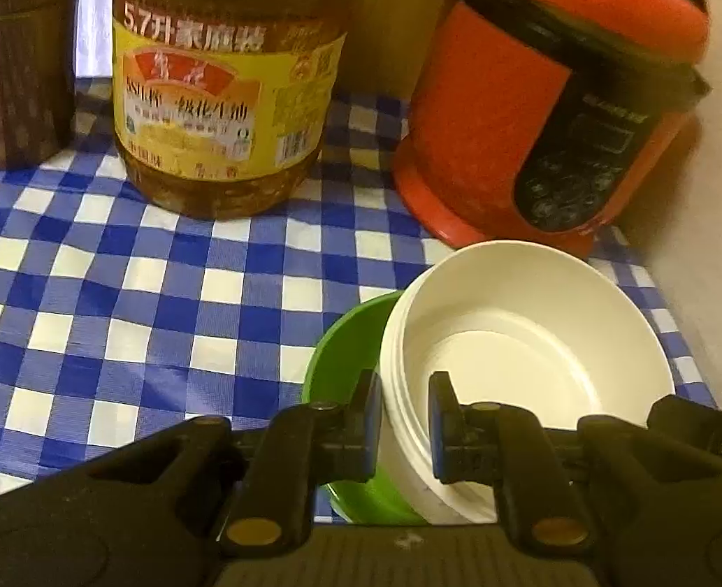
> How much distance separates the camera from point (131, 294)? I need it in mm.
324
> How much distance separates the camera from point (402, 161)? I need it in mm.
459
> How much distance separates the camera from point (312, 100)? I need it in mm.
339
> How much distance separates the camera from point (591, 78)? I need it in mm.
278
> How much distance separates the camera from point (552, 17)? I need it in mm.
277
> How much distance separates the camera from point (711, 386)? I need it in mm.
394
